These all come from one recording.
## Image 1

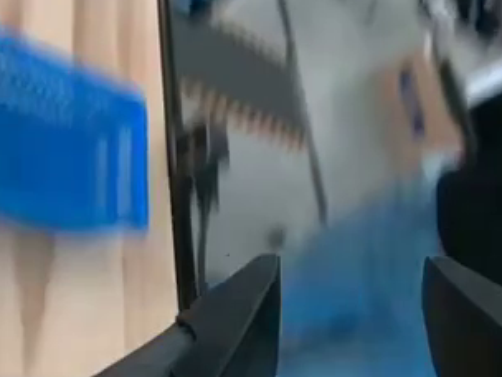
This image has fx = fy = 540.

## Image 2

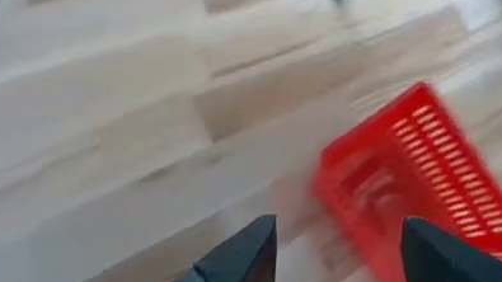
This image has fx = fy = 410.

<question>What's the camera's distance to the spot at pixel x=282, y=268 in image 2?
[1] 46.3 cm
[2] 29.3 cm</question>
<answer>[2]</answer>
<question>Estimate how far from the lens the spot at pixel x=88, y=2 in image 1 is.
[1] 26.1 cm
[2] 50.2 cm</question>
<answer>[2]</answer>
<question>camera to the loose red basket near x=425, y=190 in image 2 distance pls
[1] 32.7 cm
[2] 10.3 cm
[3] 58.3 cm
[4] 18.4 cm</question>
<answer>[1]</answer>
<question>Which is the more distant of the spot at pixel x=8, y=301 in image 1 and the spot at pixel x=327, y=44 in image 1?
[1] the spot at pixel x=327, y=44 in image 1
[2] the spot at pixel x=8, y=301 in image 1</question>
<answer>[1]</answer>
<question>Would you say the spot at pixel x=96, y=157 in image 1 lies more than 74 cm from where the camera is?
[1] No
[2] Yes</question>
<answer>[1]</answer>
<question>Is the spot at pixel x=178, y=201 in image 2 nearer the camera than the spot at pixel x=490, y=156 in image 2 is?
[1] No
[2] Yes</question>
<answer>[2]</answer>
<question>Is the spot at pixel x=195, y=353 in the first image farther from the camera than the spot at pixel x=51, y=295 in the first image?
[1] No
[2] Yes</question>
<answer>[1]</answer>
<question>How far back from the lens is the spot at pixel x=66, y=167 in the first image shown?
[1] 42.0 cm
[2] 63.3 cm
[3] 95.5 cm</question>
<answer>[1]</answer>
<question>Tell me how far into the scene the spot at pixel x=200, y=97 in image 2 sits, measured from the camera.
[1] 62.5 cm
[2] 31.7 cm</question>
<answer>[2]</answer>
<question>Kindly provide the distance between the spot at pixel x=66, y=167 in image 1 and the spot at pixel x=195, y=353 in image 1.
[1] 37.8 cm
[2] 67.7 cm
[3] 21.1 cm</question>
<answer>[1]</answer>
